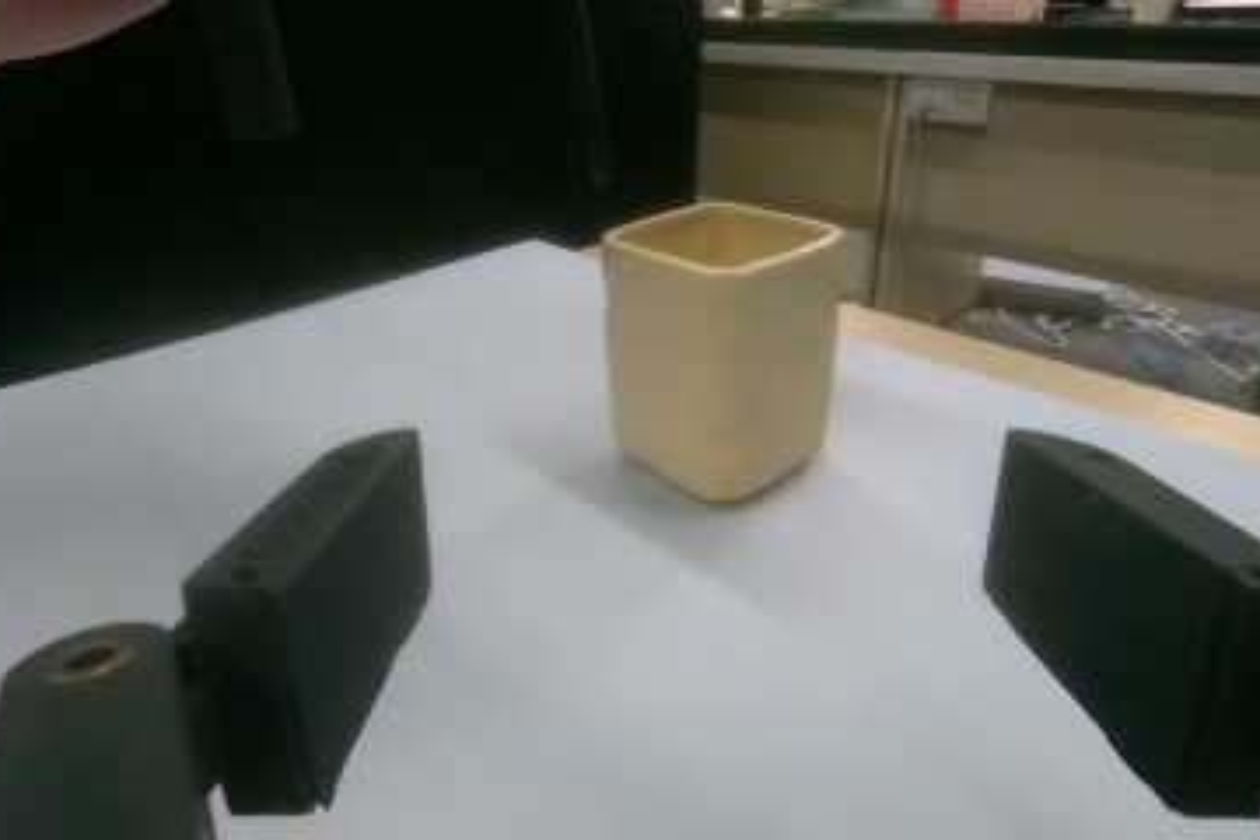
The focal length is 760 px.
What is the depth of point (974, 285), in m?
2.09
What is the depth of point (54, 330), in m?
0.69
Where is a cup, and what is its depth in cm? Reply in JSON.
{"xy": [722, 271], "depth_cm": 28.1}
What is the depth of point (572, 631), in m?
0.28
